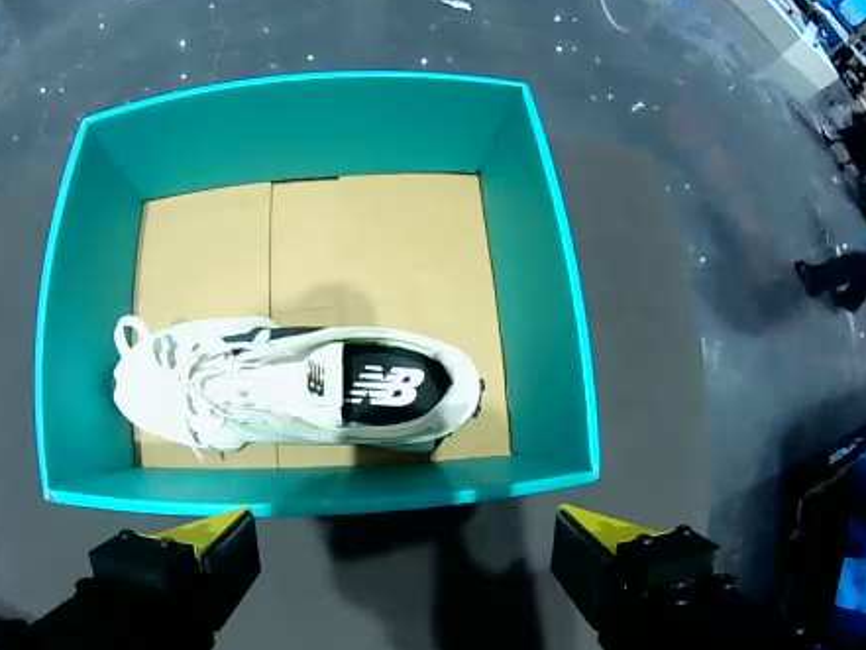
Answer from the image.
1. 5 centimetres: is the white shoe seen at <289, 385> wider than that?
Yes
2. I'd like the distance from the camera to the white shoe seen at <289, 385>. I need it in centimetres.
25.4
